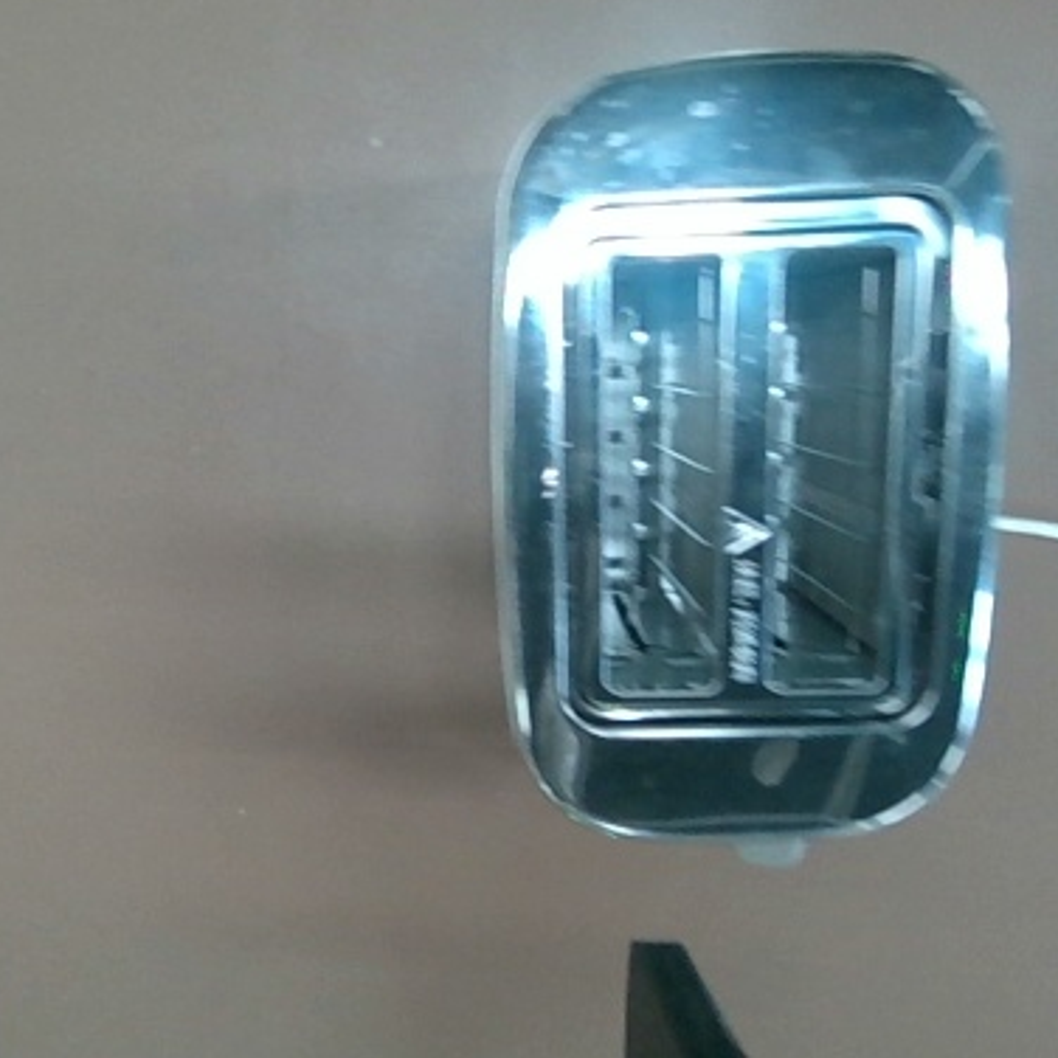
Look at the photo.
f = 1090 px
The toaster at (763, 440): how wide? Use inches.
6.2 in, roughly.
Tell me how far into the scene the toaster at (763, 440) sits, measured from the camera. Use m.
Around 0.341 m.
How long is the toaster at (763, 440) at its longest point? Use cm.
Looks like 25.0 cm.
